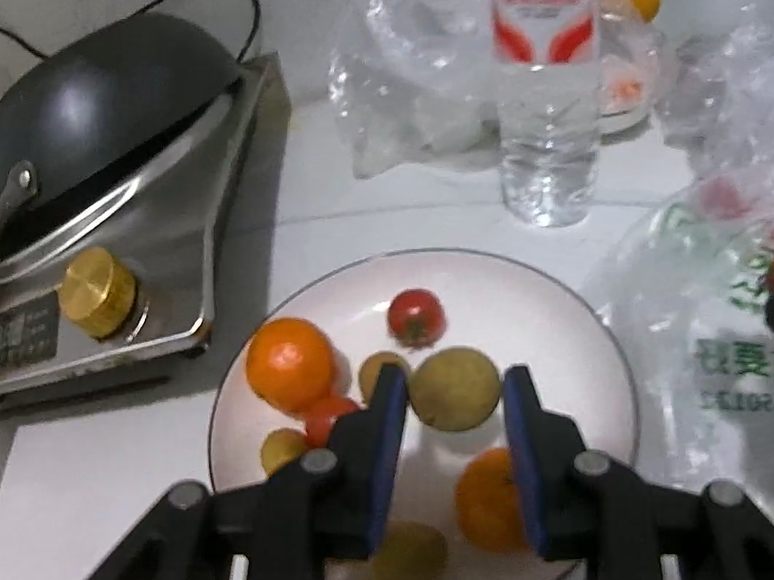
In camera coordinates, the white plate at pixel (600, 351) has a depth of 180 millimetres.
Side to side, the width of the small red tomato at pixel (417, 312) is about 28 millimetres.
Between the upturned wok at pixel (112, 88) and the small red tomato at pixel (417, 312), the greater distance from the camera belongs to the upturned wok.
